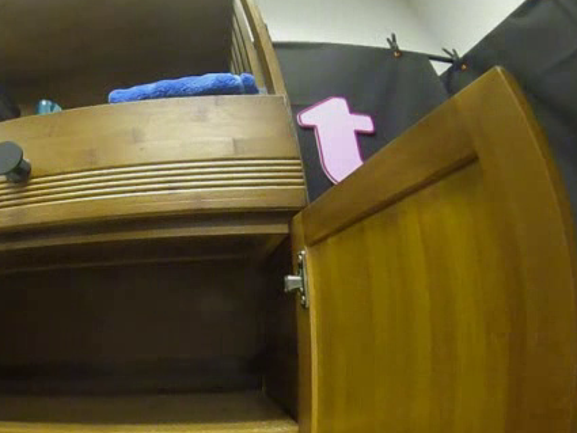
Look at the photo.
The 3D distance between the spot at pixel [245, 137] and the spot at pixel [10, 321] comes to 62 cm.
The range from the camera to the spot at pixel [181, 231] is 41 cm.
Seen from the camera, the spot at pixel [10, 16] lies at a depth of 63 cm.
